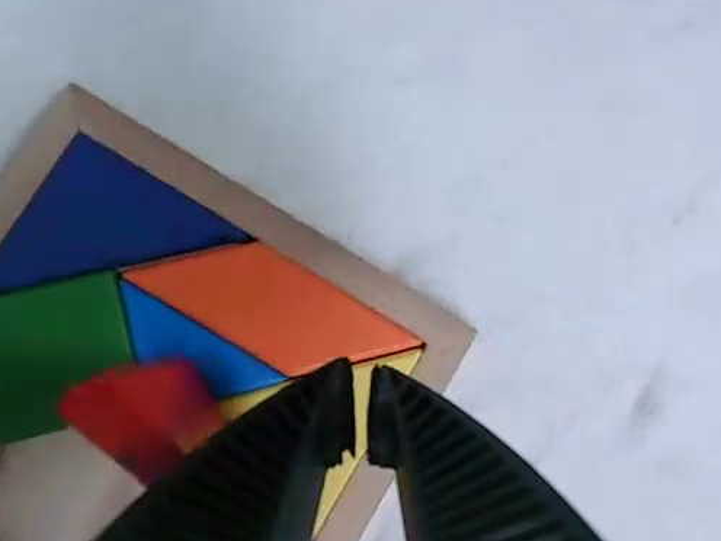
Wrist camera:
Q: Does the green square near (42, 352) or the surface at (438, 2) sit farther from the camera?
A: The surface at (438, 2)
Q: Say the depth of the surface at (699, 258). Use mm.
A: Around 204 mm
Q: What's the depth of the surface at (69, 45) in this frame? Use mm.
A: Around 189 mm
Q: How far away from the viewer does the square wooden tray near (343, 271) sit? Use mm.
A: Around 186 mm
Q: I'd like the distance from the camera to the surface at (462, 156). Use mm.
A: Around 200 mm
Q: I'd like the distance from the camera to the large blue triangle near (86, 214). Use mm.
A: Around 180 mm
